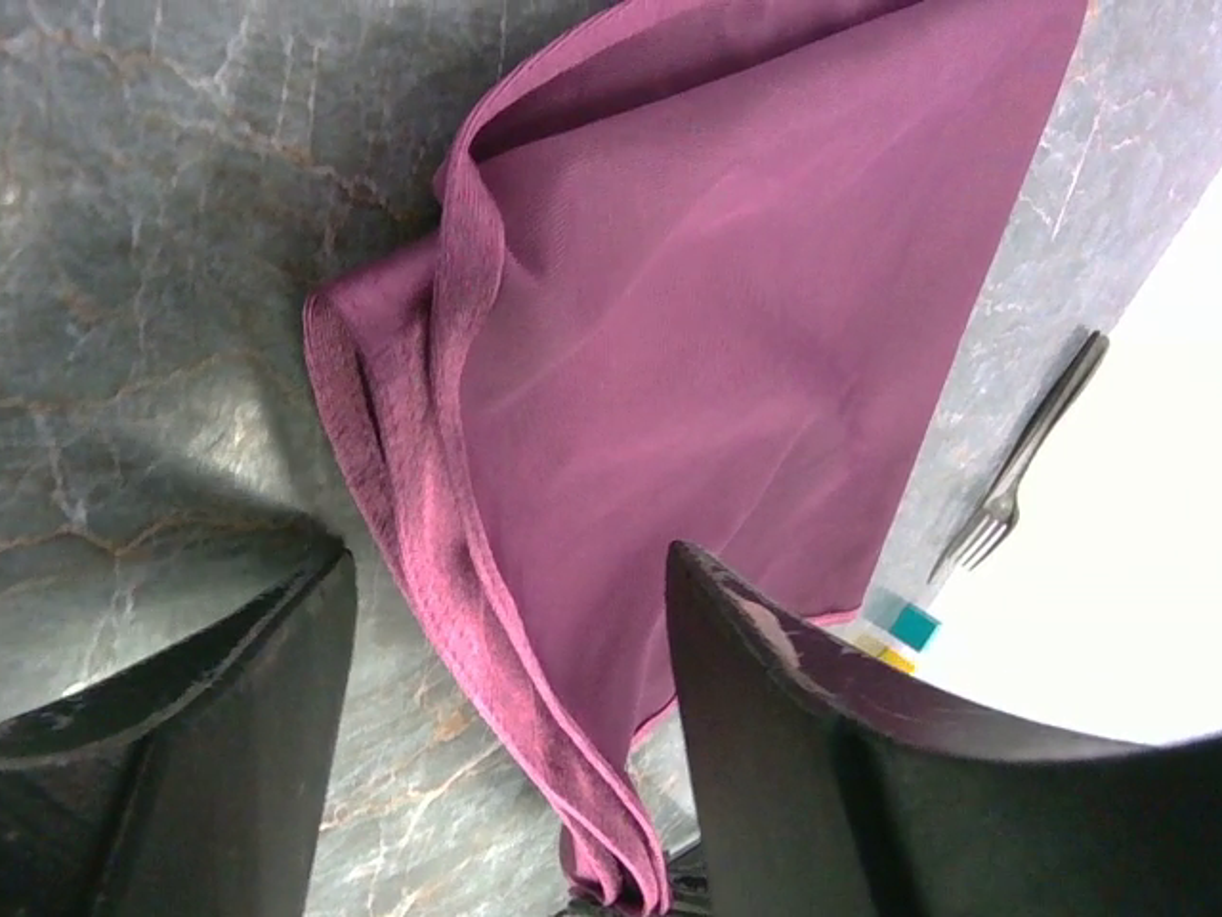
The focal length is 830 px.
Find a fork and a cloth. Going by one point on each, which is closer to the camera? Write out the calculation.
Fork: at (993, 520), depth ≈ 62.5 cm
Cloth: at (634, 371), depth ≈ 17.5 cm
Comparison: 17.5 < 62.5
Closer to the camera: cloth
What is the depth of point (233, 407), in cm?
11.8
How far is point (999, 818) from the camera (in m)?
0.047
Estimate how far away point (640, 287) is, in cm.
16.1
